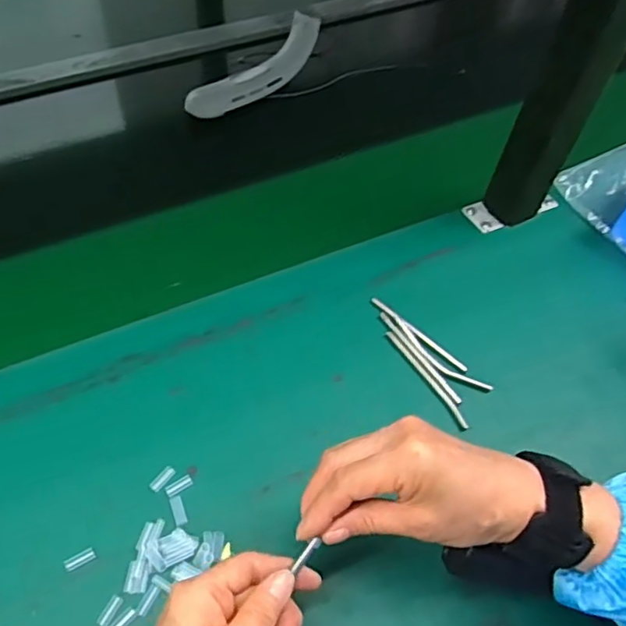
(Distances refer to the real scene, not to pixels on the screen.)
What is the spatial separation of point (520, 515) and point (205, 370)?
275 millimetres

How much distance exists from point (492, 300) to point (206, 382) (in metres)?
0.28

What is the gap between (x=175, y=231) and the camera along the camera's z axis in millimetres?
647

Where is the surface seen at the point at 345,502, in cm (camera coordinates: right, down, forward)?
(1.8, 10.5, 32.0)

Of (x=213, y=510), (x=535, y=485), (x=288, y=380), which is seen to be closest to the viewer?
(x=535, y=485)

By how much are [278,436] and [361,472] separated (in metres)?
0.16

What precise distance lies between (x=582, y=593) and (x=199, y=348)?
0.33m

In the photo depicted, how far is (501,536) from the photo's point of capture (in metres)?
0.32

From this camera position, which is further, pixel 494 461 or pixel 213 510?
pixel 213 510

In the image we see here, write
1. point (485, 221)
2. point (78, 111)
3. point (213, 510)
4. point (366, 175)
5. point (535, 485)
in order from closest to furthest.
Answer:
point (535, 485), point (213, 510), point (485, 221), point (366, 175), point (78, 111)

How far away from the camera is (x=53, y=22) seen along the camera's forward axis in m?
1.58

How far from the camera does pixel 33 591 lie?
37.6cm

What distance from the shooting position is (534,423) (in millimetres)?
500

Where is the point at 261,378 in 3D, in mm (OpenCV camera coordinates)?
(-45, 57, 494)

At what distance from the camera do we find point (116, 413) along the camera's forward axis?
462 millimetres

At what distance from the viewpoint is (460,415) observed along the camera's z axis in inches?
18.97

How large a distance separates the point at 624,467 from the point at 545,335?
12.9 centimetres

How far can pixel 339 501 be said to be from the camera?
32.0 cm

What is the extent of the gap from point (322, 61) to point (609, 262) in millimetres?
462

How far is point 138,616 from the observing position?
0.37 m

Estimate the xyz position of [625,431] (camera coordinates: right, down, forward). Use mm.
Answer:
(270, 104, 520)

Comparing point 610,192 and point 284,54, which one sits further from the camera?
point 284,54
